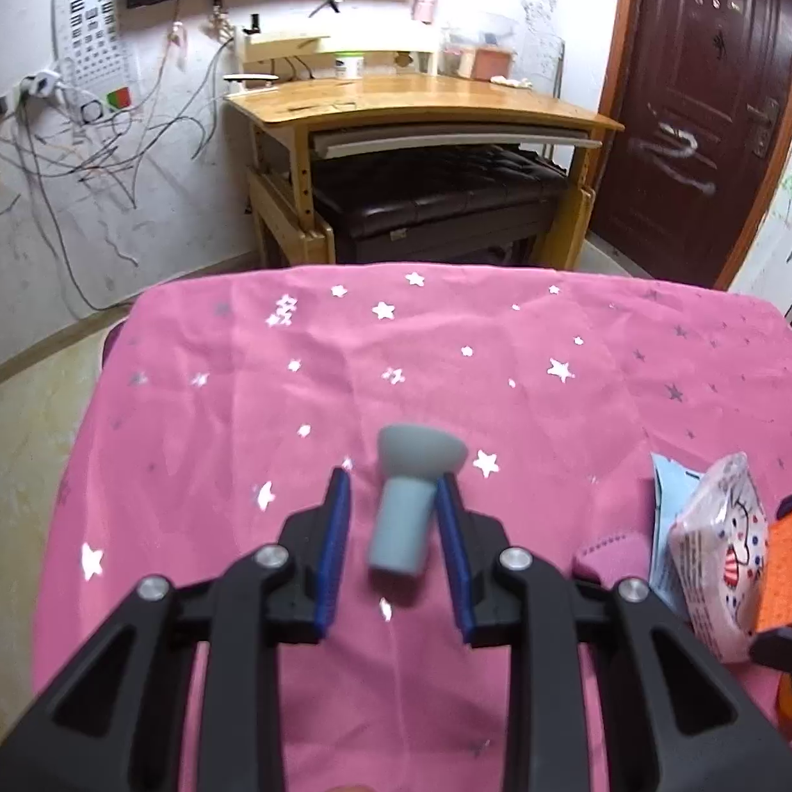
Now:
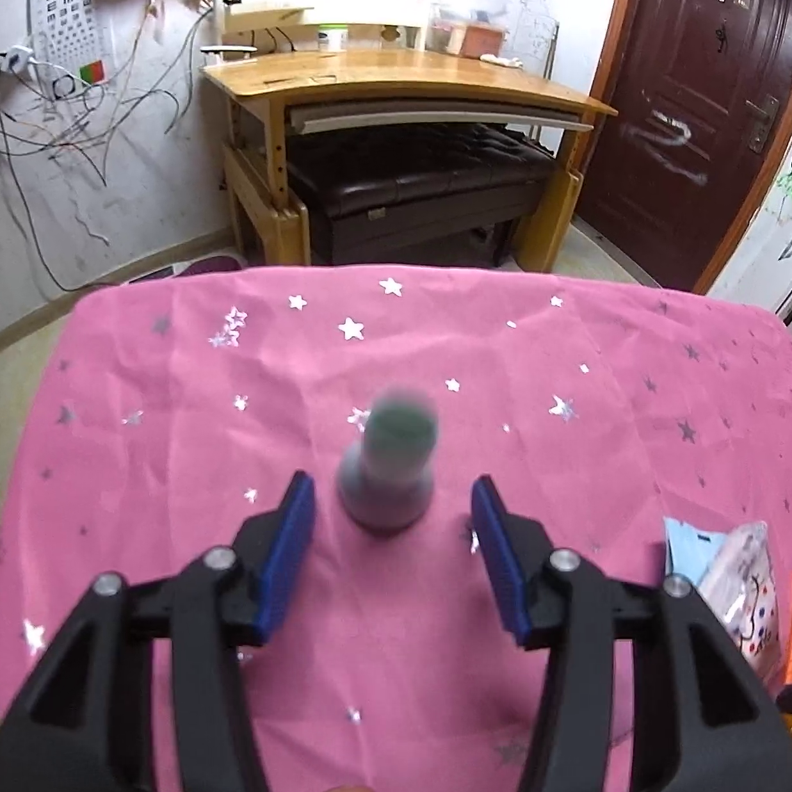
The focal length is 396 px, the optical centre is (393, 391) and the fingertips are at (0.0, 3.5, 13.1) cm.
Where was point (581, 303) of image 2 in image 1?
[577, 291]
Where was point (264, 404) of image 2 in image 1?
[314, 365]
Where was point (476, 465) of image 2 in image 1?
[487, 410]
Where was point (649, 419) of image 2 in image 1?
[638, 381]
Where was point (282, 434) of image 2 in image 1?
[329, 386]
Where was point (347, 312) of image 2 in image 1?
[380, 298]
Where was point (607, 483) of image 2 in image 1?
[601, 426]
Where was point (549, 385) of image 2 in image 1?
[548, 352]
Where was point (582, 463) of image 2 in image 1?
[577, 411]
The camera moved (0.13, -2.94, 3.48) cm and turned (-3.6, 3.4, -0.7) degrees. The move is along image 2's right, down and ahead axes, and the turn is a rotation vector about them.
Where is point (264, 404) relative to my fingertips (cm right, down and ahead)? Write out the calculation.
Match in image 1: (314, 365)
Lens distortion: small
With the camera's turn undone = (314, 365) rotated by (3.6, -3.4, 0.7) degrees = (289, 338)
Disparity in y = 338 - 404 = -66 px
Pixels from centre = 338 - 391 = -53 px
Depth = (focal length * move down - pixels from centre * move ahead) / disparity = (396 * (-2.94) - (-53) * 3.48) / (-66) = (-1164.24 - (-184.44)) / (-66) = -979.8 / (-66) = 14.8 cm
Right of the camera: about -5.0 cm
Down from the camera: about 0.5 cm
Offset = (right, down, depth) - fingertips = (-5.0, 0.5, 14.8) - (0.0, 3.5, 13.1) = (-5.0, -3.0, 1.7) cm
Would closing now pinch that exact spot? no
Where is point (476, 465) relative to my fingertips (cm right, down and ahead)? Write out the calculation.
Match in image 1: (487, 410)
Lens distortion: small
With the camera's turn undone = (487, 410) rotated by (3.6, -3.4, 0.7) degrees = (462, 386)
Disparity in y = 386 - 465 = -79 px
Pixels from centre = 386 - 391 = -5 px
Depth = (focal length * move down - pixels from centre * move ahead) / disparity = (396 * (-2.94) - (-5) * 3.48) / (-79) = (-1164.24 - (-17.4)) / (-79) = -1146.84 / (-79) = 14.5 cm
Right of the camera = (x - centre x) * depth / focal length = (476 - 393) * 14.5 / 396 = 3.0 cm
Down from the camera = (y - centre y) * depth / focal length = (465 - 391) * 14.5 / 396 = 2.7 cm
Offset = (right, down, depth) - fingertips = (3.0, 2.7, 14.5) - (0.0, 3.5, 13.1) = (3.0, -0.8, 1.4) cm
Would closing now pinch that exact spot? maybe
